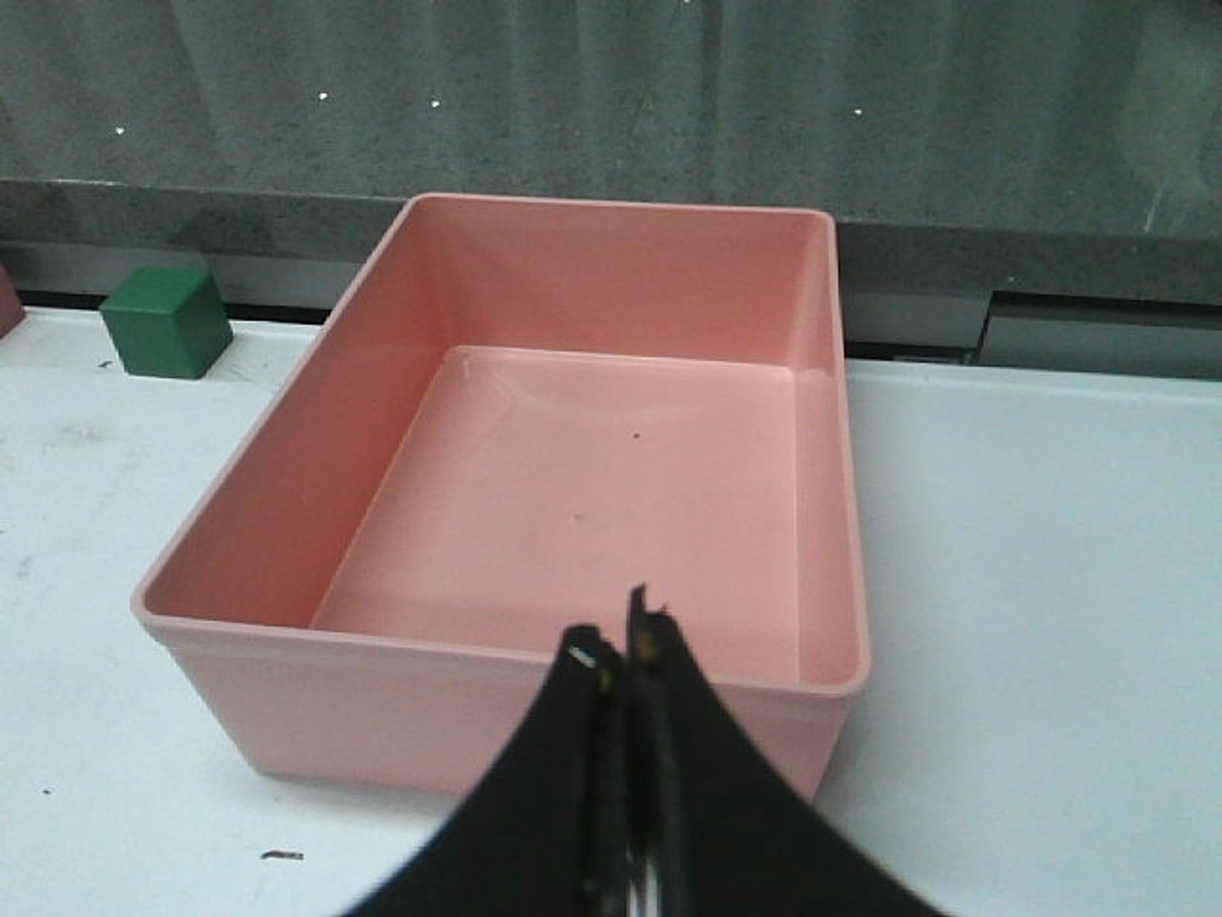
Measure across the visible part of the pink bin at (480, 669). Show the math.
True size ≈ 24.0 cm
Edge pixels: (207, 493), (855, 496)
Size in the image = sqrt((855 - 207)^2 + (496 - 493)^2) = 648 px
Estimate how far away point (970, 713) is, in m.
0.39
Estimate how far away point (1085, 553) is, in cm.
45.9
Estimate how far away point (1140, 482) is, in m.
0.50
